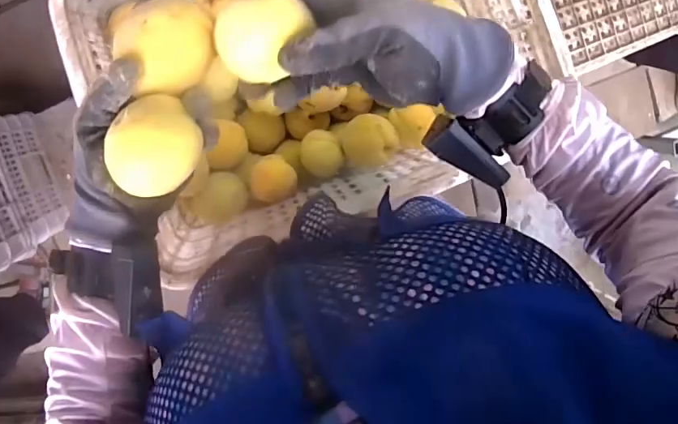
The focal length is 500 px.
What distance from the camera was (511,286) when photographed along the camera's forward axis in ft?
0.86

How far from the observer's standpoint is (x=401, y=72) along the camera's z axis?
12.46 inches

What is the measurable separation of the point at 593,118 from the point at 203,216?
0.53 m

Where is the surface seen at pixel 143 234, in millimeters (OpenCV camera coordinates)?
(-139, 20, 339)

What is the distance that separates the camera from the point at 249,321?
28.4 centimetres

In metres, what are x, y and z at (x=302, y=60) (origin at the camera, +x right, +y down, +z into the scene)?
(-0.022, -0.090, 0.287)

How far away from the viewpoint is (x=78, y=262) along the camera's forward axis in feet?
1.11

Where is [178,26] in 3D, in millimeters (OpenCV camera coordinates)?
(-108, -123, 306)

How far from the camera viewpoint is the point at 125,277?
318 mm

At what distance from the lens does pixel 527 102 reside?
0.33m

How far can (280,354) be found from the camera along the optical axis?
0.25 metres

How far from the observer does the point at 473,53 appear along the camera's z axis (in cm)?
30.9

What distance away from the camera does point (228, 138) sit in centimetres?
64.0
